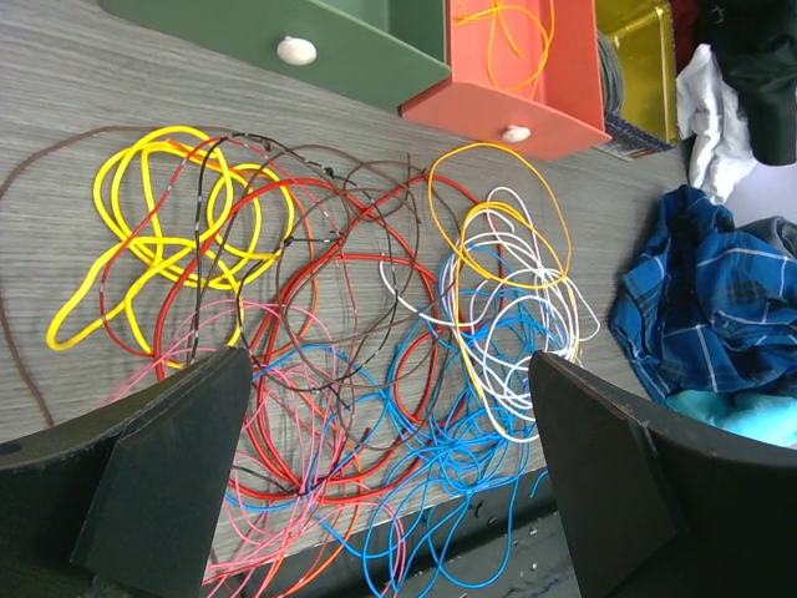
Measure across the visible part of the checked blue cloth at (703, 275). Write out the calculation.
Physical size ≈ 21.8 cm
Edge pixels: (703, 193), (703, 389)
Size in the image = 389 - 193 = 196 px
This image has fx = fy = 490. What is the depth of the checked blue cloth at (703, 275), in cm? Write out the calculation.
Depth = focal length · physical size / size in the image = 490 · 21.8 / 196 = 54.5 cm
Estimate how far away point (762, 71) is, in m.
0.558
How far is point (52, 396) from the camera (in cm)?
22.0
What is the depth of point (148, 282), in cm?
24.8
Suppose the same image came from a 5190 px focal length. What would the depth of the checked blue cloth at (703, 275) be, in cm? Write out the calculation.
Depth = focal length · physical size / size in the image = 5190 · 21.8 / 196 = 577.3 cm
